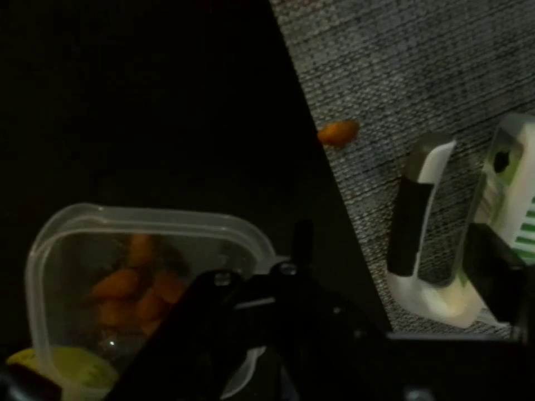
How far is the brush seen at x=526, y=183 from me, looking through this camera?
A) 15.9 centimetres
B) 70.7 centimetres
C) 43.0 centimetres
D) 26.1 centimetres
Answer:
A
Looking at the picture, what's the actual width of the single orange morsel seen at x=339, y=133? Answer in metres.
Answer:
0.012 metres
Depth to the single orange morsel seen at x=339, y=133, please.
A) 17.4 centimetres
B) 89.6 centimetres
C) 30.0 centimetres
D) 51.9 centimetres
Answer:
A
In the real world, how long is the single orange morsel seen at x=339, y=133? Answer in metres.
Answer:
0.018 metres
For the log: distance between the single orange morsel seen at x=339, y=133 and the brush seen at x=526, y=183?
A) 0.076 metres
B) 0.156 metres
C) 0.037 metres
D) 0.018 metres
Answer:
A
